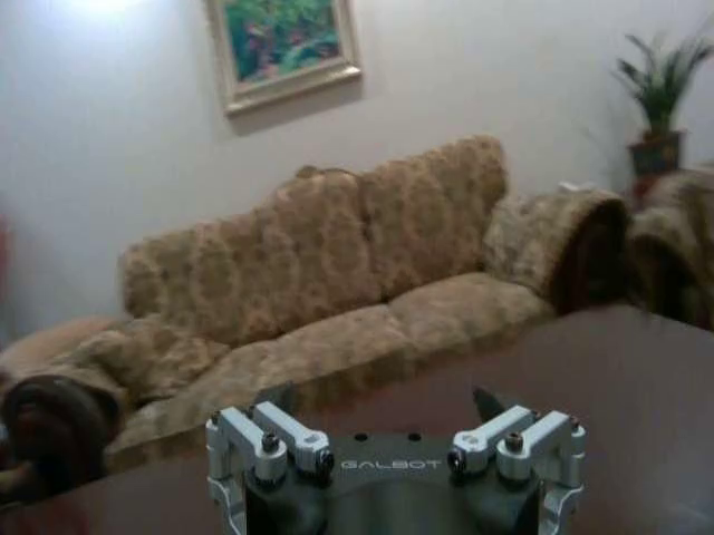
Compared with the spot at (647,219), is the spot at (666,146) closer to the camera? True or false? false
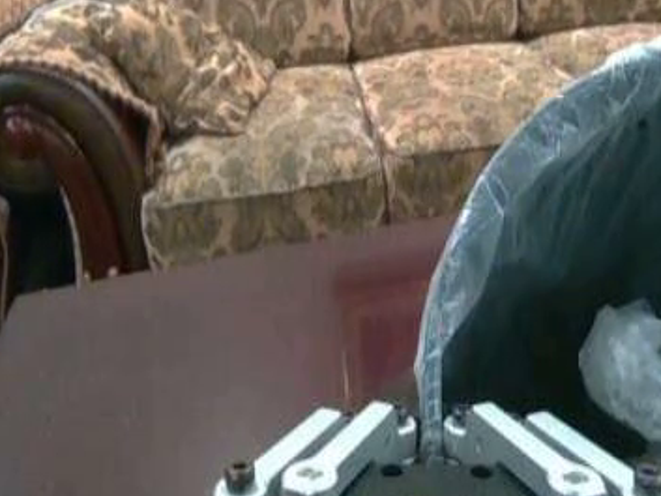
Compared with the spot at (214,171), is the spot at (257,103) closer to the camera? True or false? false
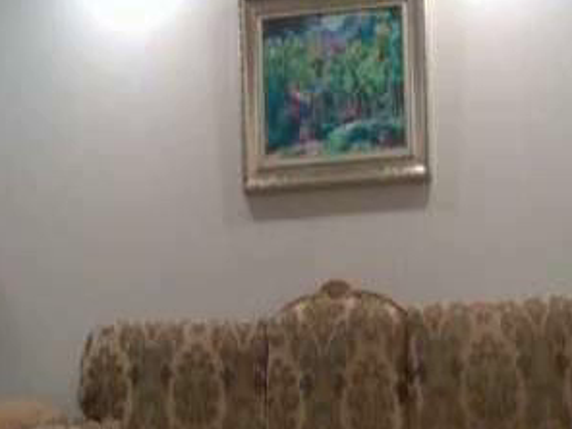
Compared with the spot at (257,360), is the spot at (118,84) closer to the camera? True or false? false
